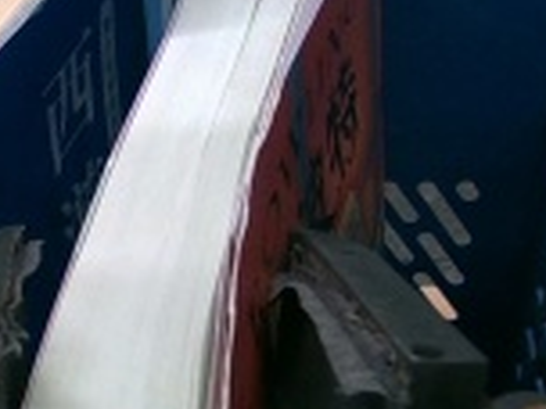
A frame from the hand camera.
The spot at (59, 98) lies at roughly 15.1cm from the camera.
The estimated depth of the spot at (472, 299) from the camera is 28.0cm.
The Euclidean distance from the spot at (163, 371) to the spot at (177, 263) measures 1.2cm.
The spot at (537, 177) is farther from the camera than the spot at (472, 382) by 17.0cm.
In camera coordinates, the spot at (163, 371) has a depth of 7.1cm.
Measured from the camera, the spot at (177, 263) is 7.9cm away.
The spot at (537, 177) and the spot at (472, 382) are 18.1cm apart.
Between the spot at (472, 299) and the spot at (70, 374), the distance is 22.5cm.
